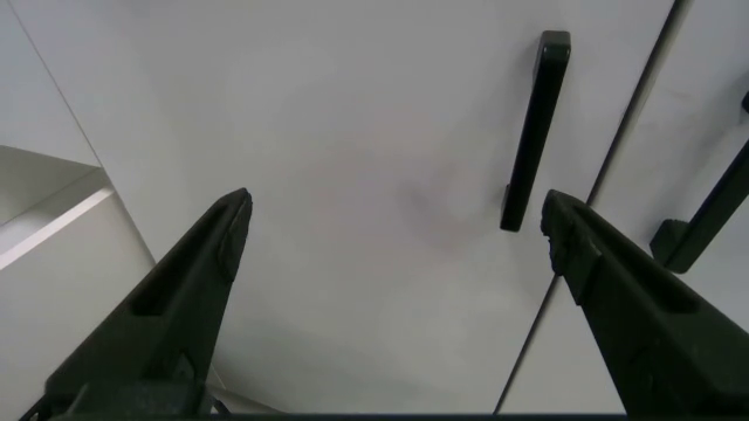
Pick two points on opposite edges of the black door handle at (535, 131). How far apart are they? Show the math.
True size ≈ 10.0 cm
Edge pixels: (513, 230), (558, 32)
Size in the image = √((558 − 513)² + (230 − 32)²) = 203 px
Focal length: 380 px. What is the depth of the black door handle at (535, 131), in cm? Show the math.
Depth = focal length × true size / size in the image = 380 × 10.0 / 203 = 18.7 cm
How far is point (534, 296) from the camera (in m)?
0.256
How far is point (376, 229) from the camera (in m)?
0.270
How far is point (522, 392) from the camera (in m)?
0.323
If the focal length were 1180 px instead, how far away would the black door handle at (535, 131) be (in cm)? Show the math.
Depth = focal length × true size / size in the image = 1180 × 10.0 / 203 = 58.1 cm
